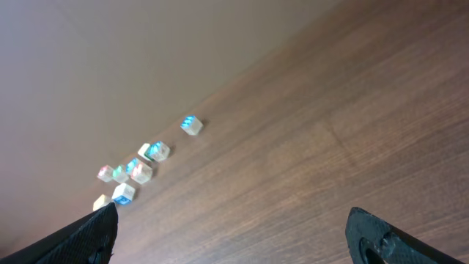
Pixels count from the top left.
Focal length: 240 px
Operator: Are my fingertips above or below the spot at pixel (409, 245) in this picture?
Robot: above
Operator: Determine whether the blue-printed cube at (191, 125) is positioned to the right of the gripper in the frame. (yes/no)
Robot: no
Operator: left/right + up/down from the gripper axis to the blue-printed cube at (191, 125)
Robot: left 9.0 centimeters / down 12.9 centimeters
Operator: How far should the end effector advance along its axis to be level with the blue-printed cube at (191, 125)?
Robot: approximately 39.5 centimeters
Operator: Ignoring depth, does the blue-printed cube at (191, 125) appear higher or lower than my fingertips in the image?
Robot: higher
